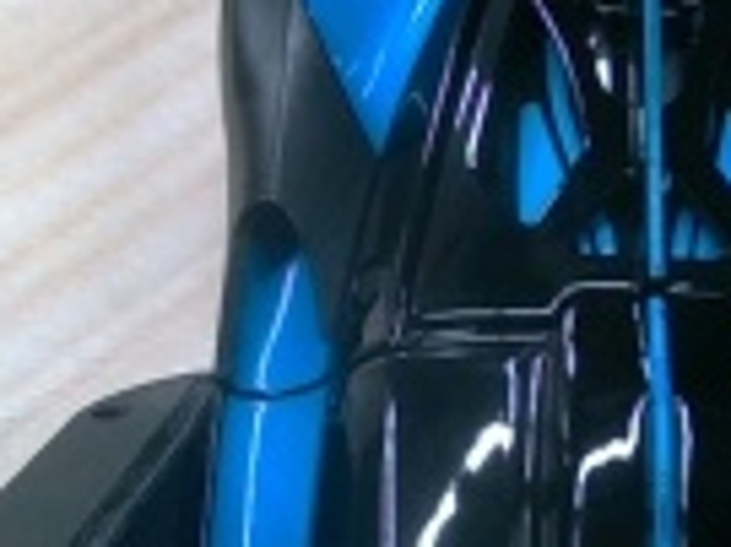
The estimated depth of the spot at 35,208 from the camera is 13.0 centimetres.
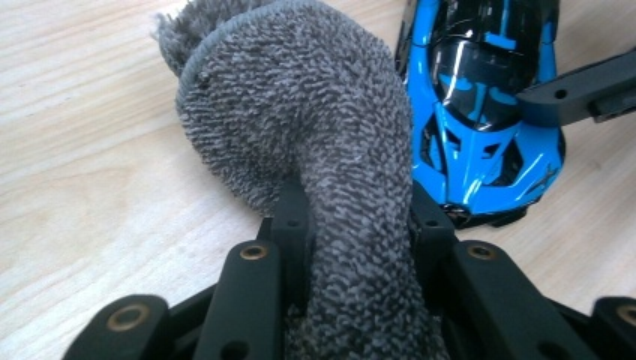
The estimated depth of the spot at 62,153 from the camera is 12.0 centimetres.
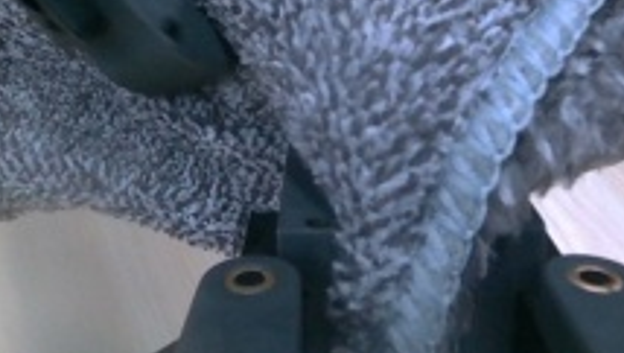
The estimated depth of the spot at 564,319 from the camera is 6.5 centimetres.
